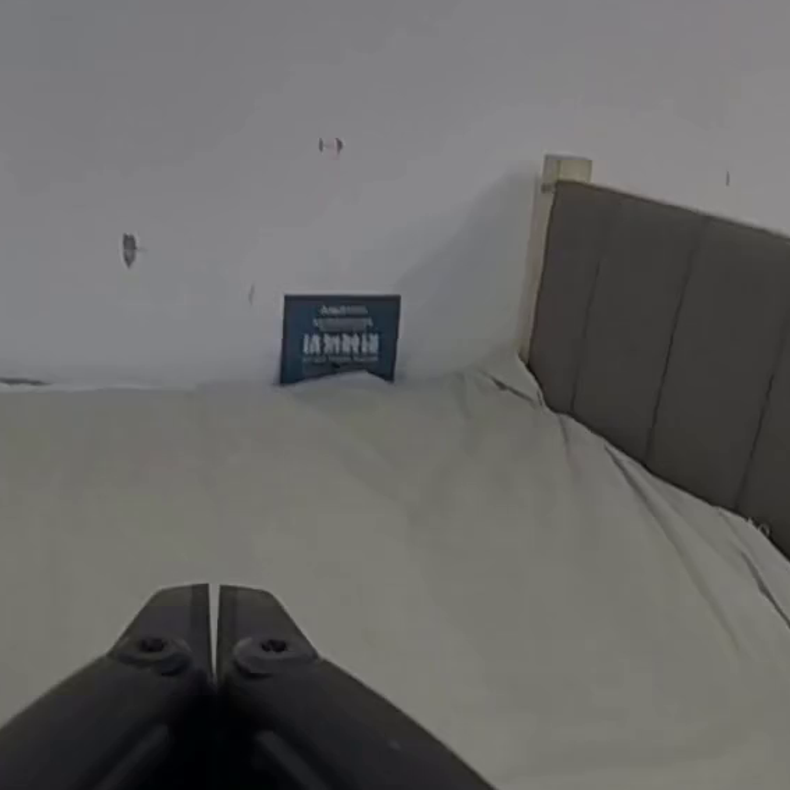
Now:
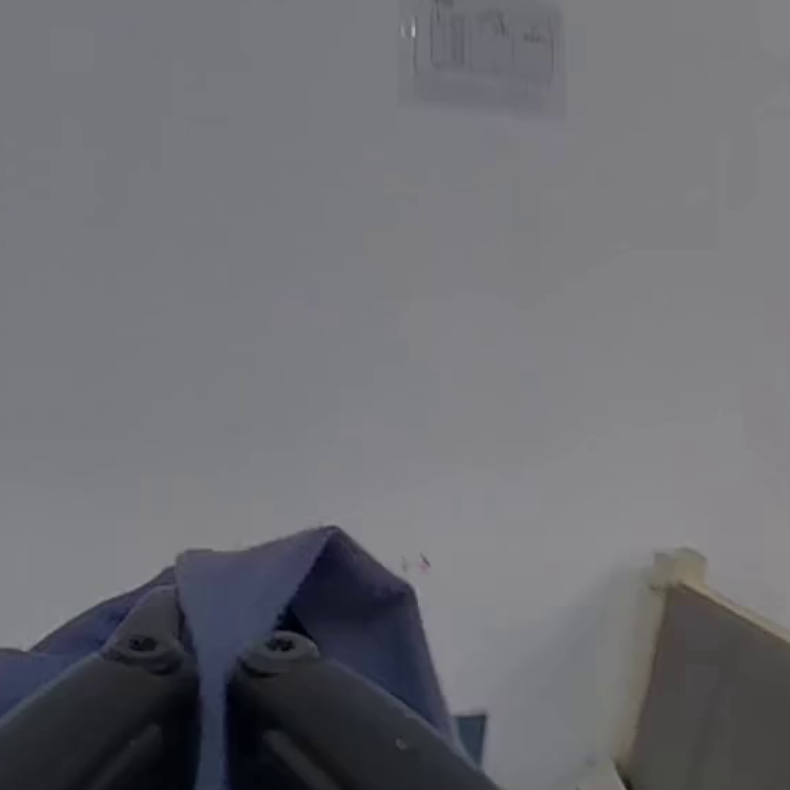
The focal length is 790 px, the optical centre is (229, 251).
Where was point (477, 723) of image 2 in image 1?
[390, 308]
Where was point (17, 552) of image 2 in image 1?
out of view
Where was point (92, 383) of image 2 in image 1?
out of view
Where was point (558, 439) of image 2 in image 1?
[454, 51]
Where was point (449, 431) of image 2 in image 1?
[356, 32]
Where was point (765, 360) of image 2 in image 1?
[646, 15]
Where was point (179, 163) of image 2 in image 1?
out of view
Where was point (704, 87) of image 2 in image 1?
out of view
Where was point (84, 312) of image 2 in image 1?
out of view
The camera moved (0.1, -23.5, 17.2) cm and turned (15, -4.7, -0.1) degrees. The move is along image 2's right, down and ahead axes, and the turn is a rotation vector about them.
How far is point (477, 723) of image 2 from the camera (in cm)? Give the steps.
Same point in image 1: (390, 308)
Lens distortion: too large to triangulate
Depth by eye ≈ 88.2 cm
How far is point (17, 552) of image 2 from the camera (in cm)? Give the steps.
Same point in image 1: out of view, so can't triangulate
Depth by eye ≈ 85.5 cm
